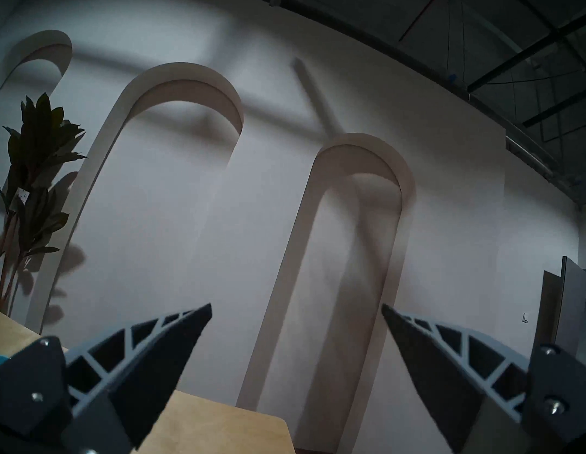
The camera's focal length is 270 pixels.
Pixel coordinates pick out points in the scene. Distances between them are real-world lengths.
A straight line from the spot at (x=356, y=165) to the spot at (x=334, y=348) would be 1.3 m long.
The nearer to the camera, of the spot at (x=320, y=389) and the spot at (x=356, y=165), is the spot at (x=320, y=389).
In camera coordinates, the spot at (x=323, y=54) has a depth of 1.9 m.
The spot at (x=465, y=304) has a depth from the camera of 1.8 m.
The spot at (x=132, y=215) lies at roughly 1.6 m from the camera.
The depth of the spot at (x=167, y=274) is 1.6 m.
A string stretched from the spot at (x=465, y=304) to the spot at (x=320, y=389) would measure 1.2 m.
